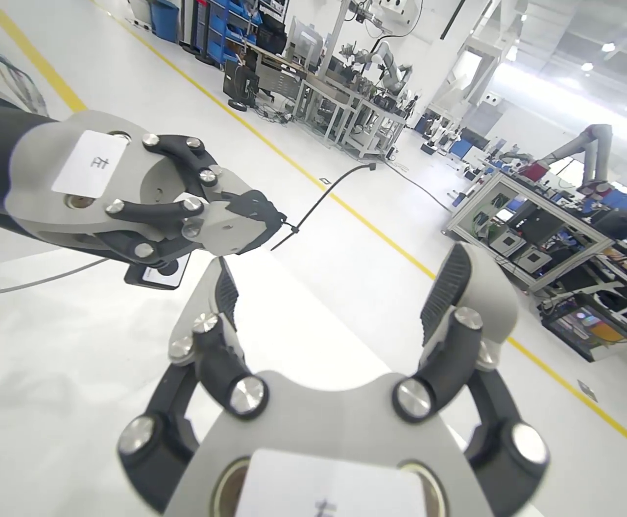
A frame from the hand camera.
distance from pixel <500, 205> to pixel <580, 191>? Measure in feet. The distance is about 3.0ft.
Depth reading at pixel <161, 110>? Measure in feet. Approximately 7.1ft.
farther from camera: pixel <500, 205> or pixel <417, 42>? Pixel <417, 42> is farther.
